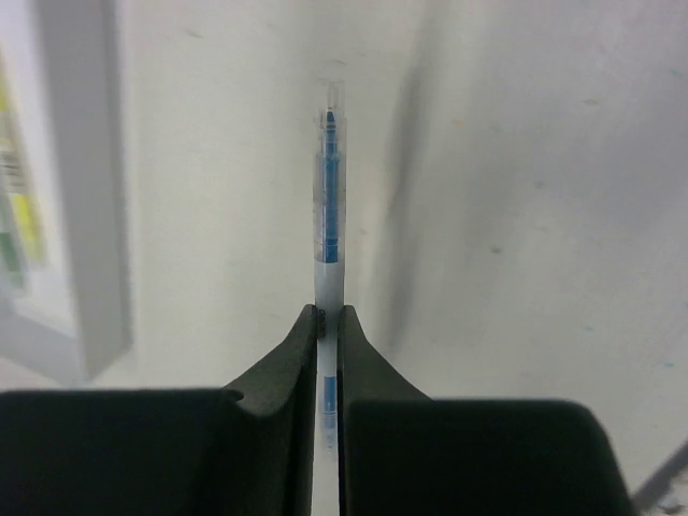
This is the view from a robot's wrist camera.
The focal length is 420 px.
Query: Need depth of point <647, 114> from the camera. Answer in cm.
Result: 14.3
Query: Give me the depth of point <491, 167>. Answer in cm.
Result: 16.6
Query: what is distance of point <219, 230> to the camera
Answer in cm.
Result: 22.0
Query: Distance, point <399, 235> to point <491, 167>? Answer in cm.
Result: 4.9
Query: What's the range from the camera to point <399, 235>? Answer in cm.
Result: 19.1
